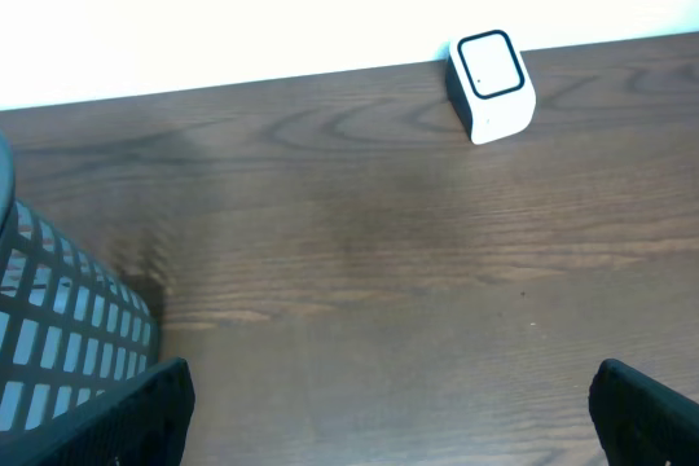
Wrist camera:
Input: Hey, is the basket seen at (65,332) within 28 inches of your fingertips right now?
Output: Yes
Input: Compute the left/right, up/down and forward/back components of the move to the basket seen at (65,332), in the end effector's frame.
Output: 8.8 inches to the left; 4.6 inches down; 6.2 inches forward
